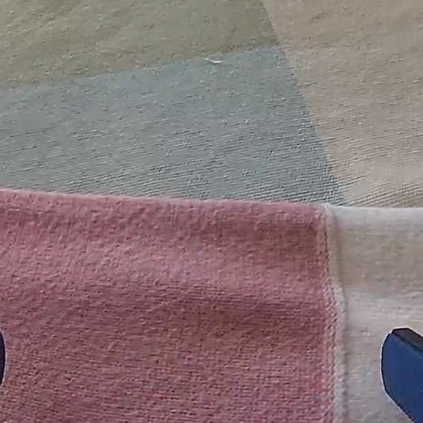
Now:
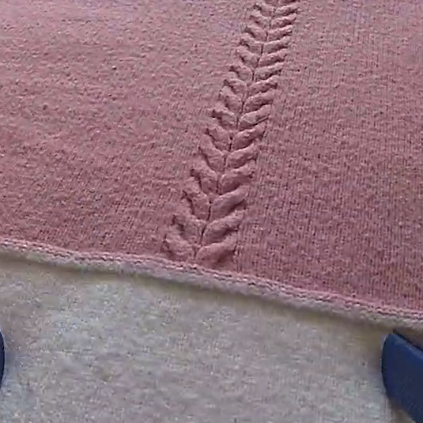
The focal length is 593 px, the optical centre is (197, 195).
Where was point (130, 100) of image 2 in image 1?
out of view
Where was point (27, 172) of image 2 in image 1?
out of view
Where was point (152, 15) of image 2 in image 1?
out of view
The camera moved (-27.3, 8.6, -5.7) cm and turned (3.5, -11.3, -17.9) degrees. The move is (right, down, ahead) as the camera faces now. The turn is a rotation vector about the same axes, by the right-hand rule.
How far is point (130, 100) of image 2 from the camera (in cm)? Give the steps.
Same point in image 1: out of view, so can't triangulate
Estimated depth ~ 22.2 cm
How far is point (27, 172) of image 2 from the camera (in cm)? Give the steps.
Same point in image 1: out of view, so can't triangulate
Estimated depth ~ 19.6 cm
